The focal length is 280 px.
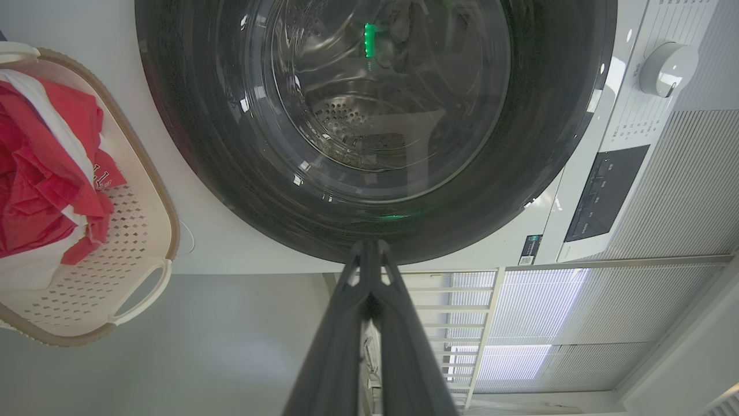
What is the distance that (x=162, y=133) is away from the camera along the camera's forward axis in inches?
14.83

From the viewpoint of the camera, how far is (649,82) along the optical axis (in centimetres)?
31.1

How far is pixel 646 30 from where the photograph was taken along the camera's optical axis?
282mm

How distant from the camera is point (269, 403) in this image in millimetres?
1019

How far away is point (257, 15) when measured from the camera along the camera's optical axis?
30.8cm

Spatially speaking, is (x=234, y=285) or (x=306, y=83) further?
(x=234, y=285)

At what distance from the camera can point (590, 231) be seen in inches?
17.87

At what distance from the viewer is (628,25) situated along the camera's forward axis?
0.918 feet

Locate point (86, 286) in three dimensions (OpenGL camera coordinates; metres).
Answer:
(-0.406, -0.095, -0.374)

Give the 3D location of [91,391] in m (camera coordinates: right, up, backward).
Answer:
(-0.462, -0.283, -0.423)

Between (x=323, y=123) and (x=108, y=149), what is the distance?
0.306 m

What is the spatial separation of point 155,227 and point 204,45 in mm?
304

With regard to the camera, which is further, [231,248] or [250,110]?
[231,248]

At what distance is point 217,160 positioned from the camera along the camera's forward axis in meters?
0.353

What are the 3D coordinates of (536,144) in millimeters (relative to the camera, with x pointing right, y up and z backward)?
(194, 89, -323)

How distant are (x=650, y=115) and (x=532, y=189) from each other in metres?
0.181

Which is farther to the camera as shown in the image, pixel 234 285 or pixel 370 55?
pixel 234 285

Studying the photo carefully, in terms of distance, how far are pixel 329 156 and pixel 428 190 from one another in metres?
0.151

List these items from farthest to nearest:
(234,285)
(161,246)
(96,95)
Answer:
(234,285)
(161,246)
(96,95)

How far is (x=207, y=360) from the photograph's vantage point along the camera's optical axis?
0.707m

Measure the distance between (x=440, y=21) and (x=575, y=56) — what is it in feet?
0.469

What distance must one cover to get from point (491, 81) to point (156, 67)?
37.4 centimetres

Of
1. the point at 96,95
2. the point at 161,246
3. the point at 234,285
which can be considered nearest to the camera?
the point at 96,95
